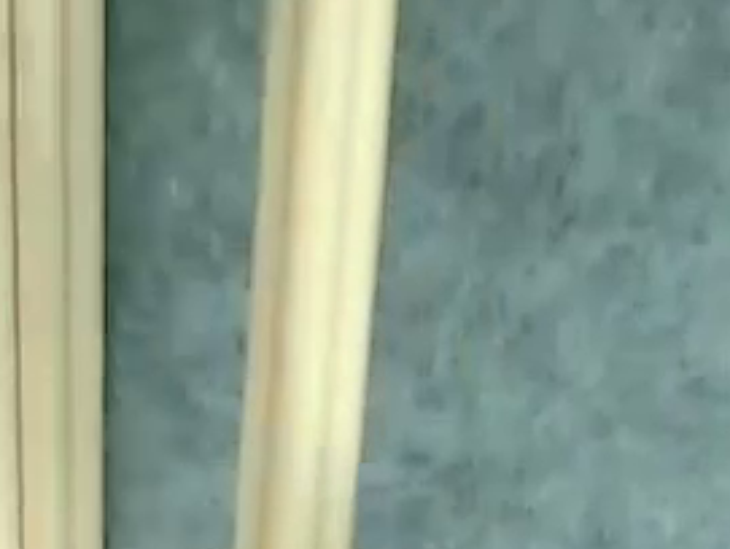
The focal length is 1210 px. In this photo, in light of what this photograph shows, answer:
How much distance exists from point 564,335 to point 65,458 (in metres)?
0.068

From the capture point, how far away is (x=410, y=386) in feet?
0.527

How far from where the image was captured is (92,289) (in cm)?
15.6

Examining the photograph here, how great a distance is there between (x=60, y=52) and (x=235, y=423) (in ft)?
0.170

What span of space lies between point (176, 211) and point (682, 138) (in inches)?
2.63

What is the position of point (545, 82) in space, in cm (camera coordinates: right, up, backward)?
(2.3, 2.5, -16.0)

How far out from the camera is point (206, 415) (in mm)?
160

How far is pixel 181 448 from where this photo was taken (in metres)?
0.160

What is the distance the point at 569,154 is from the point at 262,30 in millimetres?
43

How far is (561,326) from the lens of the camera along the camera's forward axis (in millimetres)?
161

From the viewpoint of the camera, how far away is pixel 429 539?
0.530ft

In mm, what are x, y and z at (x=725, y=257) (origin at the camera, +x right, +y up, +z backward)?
(48, 2, -162)

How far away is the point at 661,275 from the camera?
0.162 m

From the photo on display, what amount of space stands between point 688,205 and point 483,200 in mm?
27

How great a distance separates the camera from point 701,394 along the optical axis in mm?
162

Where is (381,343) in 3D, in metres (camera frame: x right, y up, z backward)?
(0.002, -0.009, -0.160)

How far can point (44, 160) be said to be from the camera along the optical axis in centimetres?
15.5
